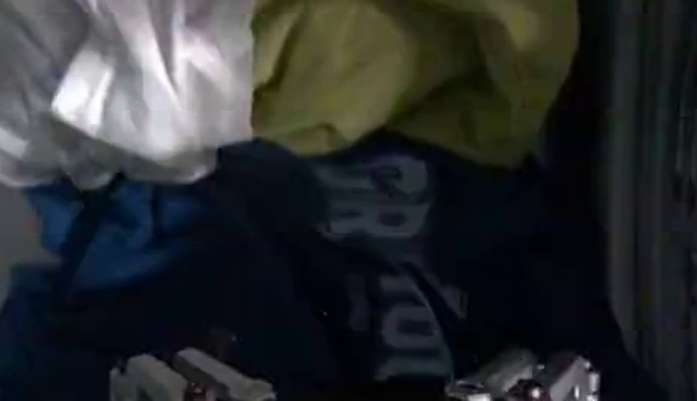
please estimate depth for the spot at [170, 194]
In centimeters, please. About 39.6 cm
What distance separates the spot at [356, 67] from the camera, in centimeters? About 28.6 cm
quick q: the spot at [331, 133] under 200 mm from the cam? No
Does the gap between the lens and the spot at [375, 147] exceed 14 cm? Yes
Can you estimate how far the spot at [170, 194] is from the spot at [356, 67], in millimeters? About 199 mm
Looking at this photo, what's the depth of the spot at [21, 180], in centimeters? About 43.4 cm
